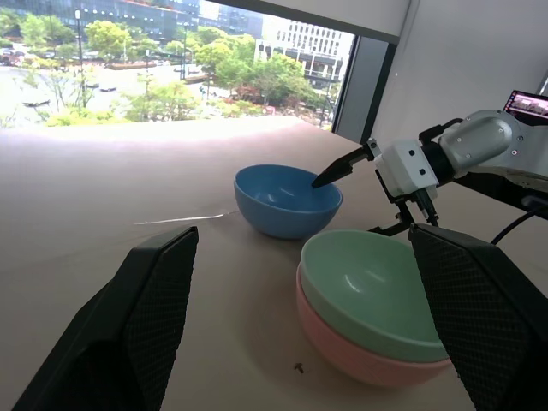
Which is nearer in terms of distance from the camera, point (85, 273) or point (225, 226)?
point (85, 273)

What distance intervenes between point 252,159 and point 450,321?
54.0cm

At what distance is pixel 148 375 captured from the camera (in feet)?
0.221

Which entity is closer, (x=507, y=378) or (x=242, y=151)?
(x=507, y=378)

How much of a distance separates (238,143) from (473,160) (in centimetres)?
44.3

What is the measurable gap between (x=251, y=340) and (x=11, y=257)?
8.92 inches

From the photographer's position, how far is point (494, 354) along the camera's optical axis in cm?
6.5

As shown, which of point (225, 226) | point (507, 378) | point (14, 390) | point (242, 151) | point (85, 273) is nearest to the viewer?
point (507, 378)

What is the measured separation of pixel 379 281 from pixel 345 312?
0.117 m

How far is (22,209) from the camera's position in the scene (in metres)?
0.363

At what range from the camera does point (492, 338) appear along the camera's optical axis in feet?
0.216

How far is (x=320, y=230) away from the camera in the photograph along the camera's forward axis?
416 millimetres

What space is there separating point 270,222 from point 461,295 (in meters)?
0.289

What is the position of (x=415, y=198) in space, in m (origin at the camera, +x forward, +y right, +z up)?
(0.319, 0.134, 0.008)

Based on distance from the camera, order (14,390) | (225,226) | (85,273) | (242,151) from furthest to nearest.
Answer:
1. (242,151)
2. (225,226)
3. (85,273)
4. (14,390)

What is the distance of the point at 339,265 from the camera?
1.000 feet

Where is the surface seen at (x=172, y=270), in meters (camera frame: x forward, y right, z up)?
(0.080, -0.024, -0.015)

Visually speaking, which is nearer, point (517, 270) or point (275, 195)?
point (517, 270)

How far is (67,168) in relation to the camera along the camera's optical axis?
0.464 metres

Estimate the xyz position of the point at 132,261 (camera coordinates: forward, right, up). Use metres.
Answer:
(0.074, -0.031, -0.012)

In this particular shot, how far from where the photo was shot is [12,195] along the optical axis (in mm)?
382

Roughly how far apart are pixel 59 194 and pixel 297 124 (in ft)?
1.950

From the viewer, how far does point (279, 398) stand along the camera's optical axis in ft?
0.723
